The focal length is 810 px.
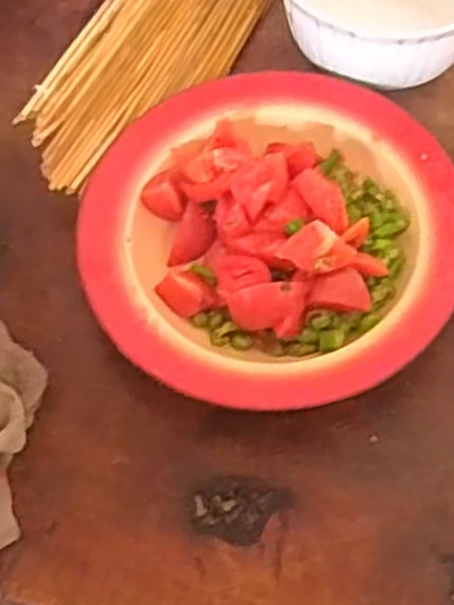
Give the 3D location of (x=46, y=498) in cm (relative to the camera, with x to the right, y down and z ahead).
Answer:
(-9.5, 10.3, 45.6)

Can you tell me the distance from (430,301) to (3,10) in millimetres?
412

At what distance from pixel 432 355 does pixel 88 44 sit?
0.29 metres

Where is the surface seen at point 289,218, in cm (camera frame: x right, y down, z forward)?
(3.8, -5.0, 48.3)

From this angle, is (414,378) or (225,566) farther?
(414,378)

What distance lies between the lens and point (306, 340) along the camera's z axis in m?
0.47

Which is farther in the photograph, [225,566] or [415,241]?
[415,241]

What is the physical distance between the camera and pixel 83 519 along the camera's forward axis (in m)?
0.45

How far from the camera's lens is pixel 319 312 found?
46.8 cm

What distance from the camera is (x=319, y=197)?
1.574 feet

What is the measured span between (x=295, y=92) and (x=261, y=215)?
3.99 inches

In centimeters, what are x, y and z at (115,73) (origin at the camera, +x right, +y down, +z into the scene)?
(-7.2, -14.8, 51.8)

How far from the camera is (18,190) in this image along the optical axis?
0.54 metres

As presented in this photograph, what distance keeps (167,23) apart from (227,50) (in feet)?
0.18

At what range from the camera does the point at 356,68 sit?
0.52 meters

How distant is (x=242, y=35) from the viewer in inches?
23.77

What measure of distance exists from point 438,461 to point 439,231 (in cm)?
13.3

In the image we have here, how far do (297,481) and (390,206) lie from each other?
17.9 cm

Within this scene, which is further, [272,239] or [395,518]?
[272,239]

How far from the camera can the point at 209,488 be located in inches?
17.69

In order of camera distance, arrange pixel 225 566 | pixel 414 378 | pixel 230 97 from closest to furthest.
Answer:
pixel 225 566, pixel 414 378, pixel 230 97

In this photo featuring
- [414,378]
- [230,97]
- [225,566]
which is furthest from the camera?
[230,97]

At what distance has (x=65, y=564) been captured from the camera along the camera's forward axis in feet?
1.45
